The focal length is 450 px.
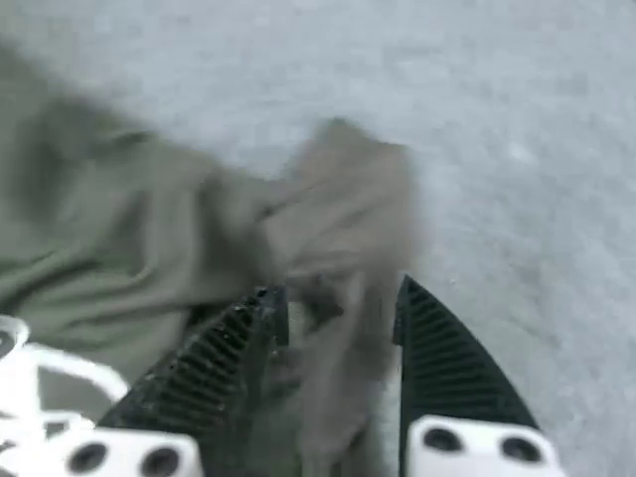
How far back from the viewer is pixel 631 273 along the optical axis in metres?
0.225

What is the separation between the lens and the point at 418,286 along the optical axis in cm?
12.6

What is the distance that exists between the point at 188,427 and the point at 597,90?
22.5 cm

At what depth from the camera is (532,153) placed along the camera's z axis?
207 millimetres

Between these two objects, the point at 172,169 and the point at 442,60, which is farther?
the point at 442,60

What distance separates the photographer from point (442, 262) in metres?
0.205

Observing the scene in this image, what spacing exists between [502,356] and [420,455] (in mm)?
165

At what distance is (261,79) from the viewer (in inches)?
7.13

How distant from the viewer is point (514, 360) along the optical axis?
219mm

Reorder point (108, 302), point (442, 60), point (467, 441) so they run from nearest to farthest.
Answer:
point (467, 441) → point (108, 302) → point (442, 60)

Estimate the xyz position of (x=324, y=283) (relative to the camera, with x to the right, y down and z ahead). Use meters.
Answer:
(0.005, 0.019, 0.170)

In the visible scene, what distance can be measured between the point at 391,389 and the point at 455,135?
0.367ft

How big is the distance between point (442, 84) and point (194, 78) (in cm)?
10.4

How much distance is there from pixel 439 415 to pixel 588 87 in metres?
0.192

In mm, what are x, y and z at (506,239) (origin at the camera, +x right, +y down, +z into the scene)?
(90, 4, 209)

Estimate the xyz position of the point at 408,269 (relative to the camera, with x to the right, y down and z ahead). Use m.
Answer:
(0.041, 0.016, 0.189)

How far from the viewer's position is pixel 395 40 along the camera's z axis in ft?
0.622

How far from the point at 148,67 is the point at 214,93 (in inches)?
1.01

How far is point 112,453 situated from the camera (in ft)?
0.237

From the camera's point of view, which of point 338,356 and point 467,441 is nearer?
point 467,441

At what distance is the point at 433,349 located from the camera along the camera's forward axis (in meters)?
0.101

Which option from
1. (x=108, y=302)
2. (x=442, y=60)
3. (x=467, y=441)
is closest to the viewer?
(x=467, y=441)

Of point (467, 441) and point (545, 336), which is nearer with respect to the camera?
point (467, 441)
